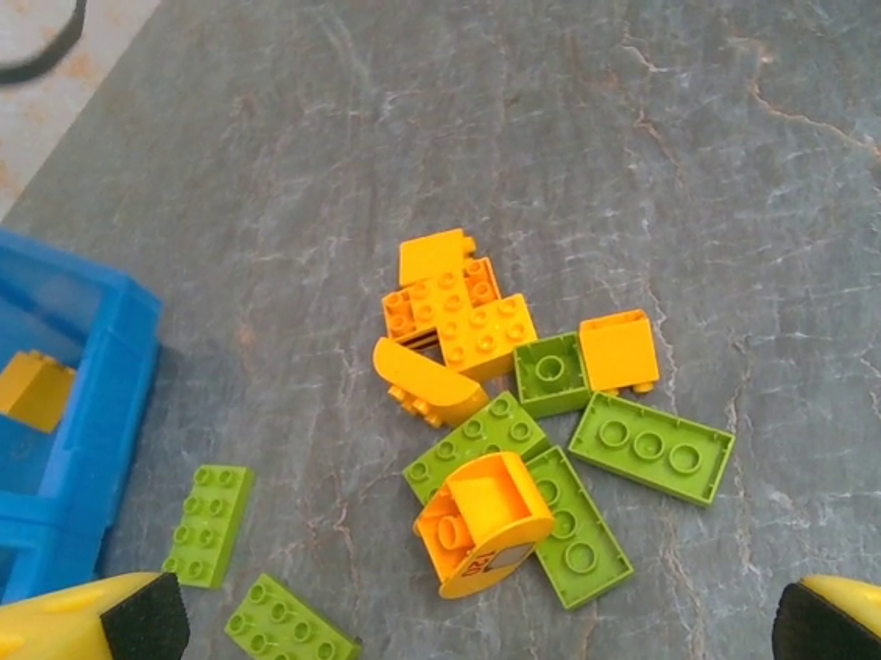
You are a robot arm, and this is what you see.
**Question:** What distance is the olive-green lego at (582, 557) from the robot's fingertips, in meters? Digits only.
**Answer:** 0.174

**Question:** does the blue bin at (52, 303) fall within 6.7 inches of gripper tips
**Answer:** No.

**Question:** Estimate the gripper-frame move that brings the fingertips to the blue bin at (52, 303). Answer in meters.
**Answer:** left 0.264, down 0.050, forward 0.282

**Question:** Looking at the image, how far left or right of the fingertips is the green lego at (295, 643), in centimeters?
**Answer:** left 8.4

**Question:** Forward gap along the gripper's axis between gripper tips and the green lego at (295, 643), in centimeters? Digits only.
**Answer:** 12.6

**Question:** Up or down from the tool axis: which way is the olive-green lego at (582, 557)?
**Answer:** down

